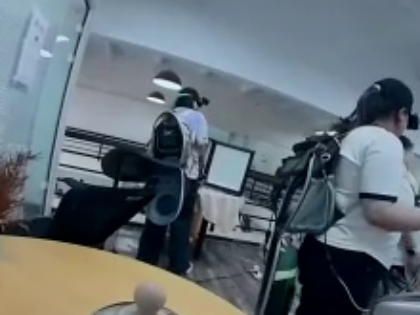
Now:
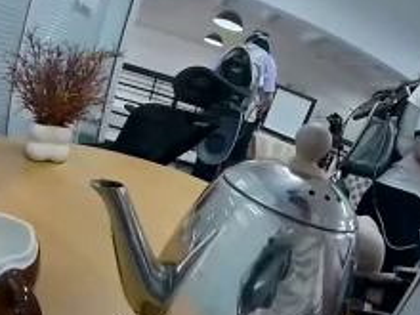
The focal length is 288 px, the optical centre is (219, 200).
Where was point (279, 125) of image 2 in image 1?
[222, 179]
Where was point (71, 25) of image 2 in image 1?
[8, 100]
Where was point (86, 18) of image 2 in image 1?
[23, 93]
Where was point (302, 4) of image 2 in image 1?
[234, 60]
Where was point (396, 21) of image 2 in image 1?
[324, 66]
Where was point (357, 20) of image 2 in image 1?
[288, 69]
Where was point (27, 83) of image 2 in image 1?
out of view
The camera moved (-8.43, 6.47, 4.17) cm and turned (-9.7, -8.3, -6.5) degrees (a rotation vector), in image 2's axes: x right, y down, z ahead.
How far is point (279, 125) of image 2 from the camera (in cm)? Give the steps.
Same point in image 1: (222, 179)
Lens distortion: small
Without the rotation = (222, 179) rotated by (9.7, 8.3, 6.5) degrees = (270, 131)
Parallax in x = 270 - 279 = -9 px, too small to triangulate
Depth ≈ 257.5 cm
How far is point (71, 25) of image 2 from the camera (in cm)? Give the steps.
Same point in image 1: (8, 100)
Lens distortion: too large to triangulate
Depth ≈ 136.4 cm
